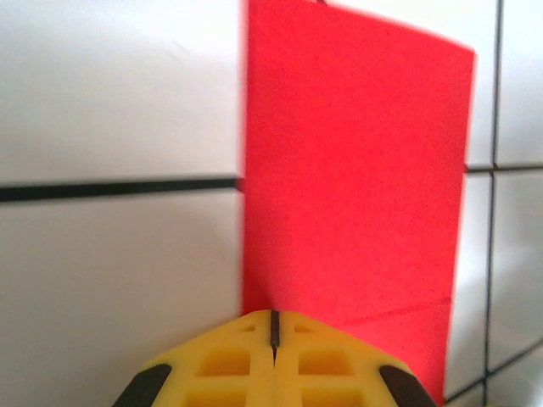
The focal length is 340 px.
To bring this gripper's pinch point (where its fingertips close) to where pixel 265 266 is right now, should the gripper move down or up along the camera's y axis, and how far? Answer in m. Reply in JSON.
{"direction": "up", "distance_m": 0.017}

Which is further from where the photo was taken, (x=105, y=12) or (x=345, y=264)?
(x=345, y=264)

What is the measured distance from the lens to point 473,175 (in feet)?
0.469

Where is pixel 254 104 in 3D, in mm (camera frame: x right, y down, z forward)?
(-4, -27, 88)

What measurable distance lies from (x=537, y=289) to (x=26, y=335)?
229mm

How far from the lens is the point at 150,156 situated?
7.6 centimetres

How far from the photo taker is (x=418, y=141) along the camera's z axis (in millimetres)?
123

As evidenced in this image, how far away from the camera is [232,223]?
0.088 meters

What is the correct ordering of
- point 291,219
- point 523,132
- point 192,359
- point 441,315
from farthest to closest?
point 523,132
point 441,315
point 291,219
point 192,359

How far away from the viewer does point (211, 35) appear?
0.081 metres

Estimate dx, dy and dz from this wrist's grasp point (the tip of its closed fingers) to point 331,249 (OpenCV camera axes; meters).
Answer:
(0.018, -0.020, 0.012)

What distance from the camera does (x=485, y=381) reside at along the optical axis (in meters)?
0.162

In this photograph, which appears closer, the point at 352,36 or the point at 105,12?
the point at 105,12

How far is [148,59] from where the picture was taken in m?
0.075

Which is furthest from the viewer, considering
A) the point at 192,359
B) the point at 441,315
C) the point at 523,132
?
the point at 523,132

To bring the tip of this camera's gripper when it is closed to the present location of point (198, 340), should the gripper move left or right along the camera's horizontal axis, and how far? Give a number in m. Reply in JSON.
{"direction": "left", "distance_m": 0.017}

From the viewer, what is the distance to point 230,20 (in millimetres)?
83

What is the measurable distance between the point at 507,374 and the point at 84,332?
0.202 metres

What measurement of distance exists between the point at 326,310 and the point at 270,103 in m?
0.066

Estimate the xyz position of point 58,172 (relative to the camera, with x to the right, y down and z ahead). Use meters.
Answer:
(-0.043, -0.007, 0.068)

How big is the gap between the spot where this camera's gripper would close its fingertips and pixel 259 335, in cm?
1.9

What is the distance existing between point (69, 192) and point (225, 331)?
4.5cm

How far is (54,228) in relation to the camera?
0.223 feet

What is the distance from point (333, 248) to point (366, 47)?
6.5 cm

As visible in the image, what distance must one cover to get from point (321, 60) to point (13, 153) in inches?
3.14

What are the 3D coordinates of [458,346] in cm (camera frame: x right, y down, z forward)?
(8.4, 6.2, 14.7)
